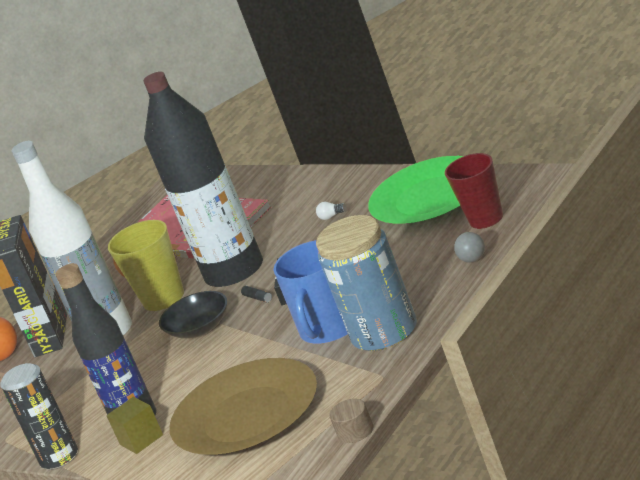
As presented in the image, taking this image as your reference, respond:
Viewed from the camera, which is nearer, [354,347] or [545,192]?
[354,347]

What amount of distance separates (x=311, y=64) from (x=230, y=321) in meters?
1.91

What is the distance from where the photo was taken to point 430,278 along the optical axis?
2.79m

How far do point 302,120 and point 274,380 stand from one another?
212.2 centimetres

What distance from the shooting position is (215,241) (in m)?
2.92

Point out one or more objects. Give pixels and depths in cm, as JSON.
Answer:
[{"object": "cup", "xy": [148, 263], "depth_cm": 291.7}, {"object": "bottle", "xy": [66, 236], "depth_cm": 285.2}]

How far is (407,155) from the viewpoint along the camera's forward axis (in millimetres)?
5032

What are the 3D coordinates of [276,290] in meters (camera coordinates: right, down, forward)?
(-0.058, 0.067, 2.851)

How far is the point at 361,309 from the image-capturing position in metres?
2.65

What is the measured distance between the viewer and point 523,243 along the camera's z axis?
89.79 inches

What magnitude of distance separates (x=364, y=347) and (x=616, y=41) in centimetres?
278.2

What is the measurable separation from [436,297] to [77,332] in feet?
1.51

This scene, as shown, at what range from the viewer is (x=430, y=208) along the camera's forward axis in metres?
2.95

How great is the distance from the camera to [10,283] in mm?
2909

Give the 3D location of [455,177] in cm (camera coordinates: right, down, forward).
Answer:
(18.1, -8.4, 286.6)

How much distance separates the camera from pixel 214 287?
296.8 centimetres

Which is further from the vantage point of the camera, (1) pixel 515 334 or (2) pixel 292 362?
(2) pixel 292 362
